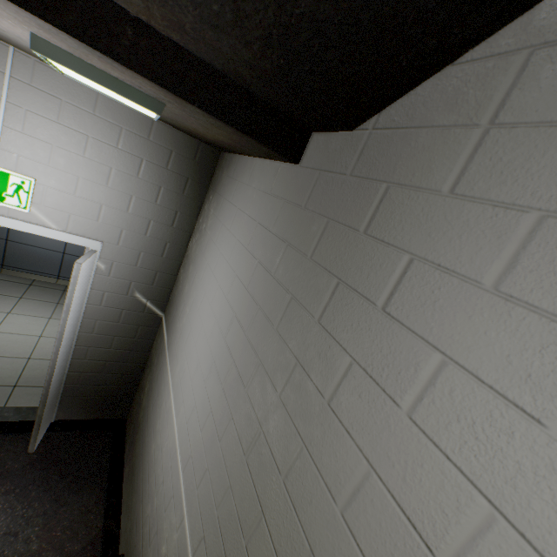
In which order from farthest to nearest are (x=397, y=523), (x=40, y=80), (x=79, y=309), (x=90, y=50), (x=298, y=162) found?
(x=79, y=309), (x=40, y=80), (x=298, y=162), (x=90, y=50), (x=397, y=523)

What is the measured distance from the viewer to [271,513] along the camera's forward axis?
941 millimetres

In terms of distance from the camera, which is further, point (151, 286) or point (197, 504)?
point (151, 286)

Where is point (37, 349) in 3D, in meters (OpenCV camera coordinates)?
(-3.33, 0.98, 3.86)

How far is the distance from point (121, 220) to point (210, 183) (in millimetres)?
888

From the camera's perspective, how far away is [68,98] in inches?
82.0

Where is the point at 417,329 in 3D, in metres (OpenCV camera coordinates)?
(0.33, 0.12, 0.67)

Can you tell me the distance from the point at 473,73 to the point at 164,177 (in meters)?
2.44

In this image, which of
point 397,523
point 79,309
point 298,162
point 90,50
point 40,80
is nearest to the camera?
point 397,523

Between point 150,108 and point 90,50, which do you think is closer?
point 90,50

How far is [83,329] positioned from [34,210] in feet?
3.95

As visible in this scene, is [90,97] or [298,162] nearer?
[298,162]

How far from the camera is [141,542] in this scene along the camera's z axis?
1952 mm

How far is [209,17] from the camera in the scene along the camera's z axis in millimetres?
743

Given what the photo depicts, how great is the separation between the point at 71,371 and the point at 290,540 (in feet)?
10.1

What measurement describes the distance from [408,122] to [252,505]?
4.63 feet

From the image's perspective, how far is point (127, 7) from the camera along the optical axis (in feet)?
2.88

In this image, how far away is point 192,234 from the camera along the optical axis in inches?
112

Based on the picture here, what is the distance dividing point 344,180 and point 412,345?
0.64m

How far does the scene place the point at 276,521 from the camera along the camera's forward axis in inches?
35.9

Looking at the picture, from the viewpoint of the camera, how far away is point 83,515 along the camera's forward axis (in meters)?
2.47

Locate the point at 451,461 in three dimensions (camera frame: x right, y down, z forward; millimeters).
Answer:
(342, 362, 551)

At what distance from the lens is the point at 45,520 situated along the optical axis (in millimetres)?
2340
